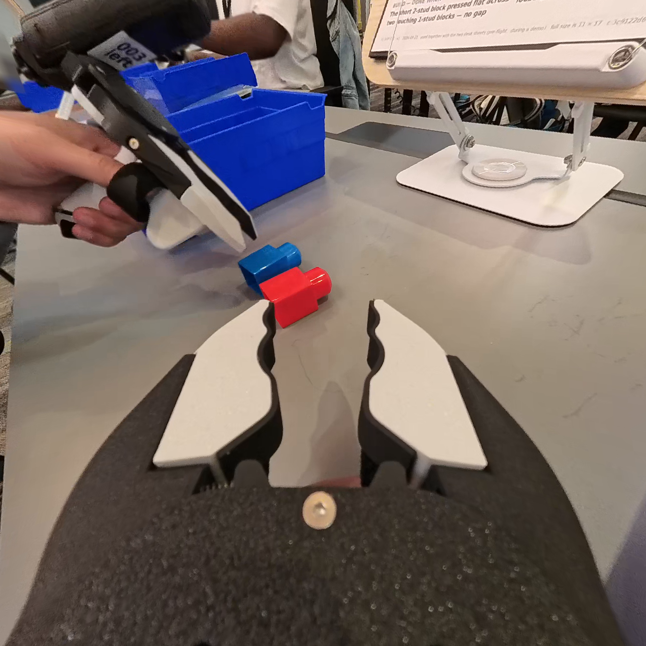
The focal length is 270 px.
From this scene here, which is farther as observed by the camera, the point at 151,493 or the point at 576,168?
the point at 576,168

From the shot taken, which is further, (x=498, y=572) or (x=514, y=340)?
(x=514, y=340)

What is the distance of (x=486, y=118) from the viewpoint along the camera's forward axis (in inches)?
64.41

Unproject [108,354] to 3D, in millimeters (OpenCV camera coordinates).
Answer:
(-196, 29, 248)

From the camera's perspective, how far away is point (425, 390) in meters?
0.079

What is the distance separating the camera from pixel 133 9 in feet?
0.540

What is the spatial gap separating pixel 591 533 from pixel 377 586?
0.158 metres

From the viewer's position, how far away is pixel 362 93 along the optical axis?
1218 mm

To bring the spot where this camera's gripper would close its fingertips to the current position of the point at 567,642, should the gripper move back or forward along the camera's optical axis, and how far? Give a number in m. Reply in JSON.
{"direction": "back", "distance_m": 0.107}

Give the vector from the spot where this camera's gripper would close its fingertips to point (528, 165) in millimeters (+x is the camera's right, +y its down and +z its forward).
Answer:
(272, -199, 215)

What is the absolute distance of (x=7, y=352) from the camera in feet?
4.417

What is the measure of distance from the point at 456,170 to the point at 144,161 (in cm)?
38.3

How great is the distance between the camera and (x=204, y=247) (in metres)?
0.350

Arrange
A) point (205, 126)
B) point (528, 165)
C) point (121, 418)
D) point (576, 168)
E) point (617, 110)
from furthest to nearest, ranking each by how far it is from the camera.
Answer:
point (617, 110) > point (205, 126) > point (528, 165) > point (576, 168) > point (121, 418)

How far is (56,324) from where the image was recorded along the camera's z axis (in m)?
0.287

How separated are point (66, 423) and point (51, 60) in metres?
0.248

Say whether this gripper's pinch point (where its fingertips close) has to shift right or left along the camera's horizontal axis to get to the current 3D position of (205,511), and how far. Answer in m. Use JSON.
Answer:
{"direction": "left", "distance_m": 0.021}

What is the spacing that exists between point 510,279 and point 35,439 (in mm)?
401

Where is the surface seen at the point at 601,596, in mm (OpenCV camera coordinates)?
(44, 44, 43)

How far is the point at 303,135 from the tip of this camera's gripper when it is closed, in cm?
34.3

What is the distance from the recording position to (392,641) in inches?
1.43

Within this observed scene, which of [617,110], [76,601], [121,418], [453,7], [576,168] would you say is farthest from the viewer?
[617,110]

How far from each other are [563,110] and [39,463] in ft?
8.345

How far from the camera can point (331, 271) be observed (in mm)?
282

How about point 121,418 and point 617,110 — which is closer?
point 121,418

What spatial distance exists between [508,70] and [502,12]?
5.7cm

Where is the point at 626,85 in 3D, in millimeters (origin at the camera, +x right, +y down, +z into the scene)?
(202, -158, 181)
